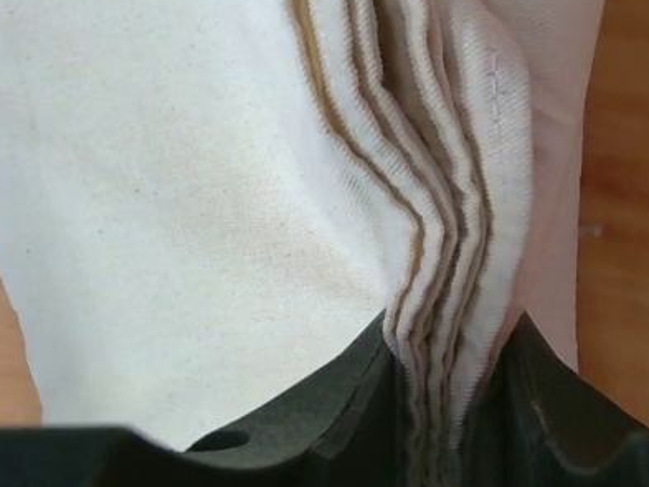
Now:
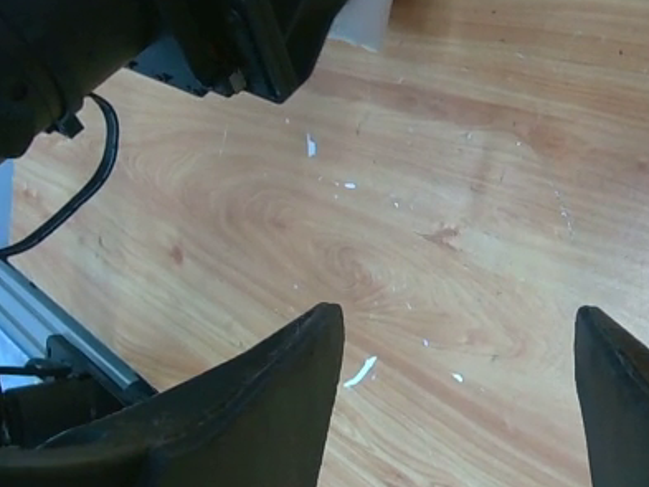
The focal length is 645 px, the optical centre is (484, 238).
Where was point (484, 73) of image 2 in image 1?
hidden
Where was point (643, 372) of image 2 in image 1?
on the gripper
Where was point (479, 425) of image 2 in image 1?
out of view
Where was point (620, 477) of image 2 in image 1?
on the gripper
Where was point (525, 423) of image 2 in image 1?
out of view
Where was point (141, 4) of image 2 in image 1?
out of view
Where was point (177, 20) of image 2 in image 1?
out of view
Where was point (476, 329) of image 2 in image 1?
out of view
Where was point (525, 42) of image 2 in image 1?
out of view
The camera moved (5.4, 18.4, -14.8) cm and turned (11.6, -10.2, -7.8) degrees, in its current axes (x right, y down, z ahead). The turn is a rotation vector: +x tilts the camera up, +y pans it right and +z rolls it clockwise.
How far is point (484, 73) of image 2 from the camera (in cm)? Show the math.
In image 1: hidden, so can't triangulate
Depth ≈ 30.6 cm
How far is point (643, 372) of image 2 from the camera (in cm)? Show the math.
In image 1: it moves with the camera, so can't triangulate
Depth ≈ 10.1 cm
